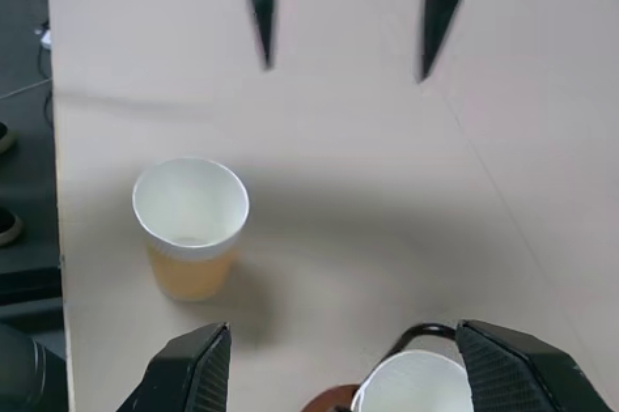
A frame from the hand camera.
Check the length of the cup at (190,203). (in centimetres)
roughly 10.0 centimetres

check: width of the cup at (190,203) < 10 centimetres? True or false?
true

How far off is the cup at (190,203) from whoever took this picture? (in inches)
roughly 14.7 inches

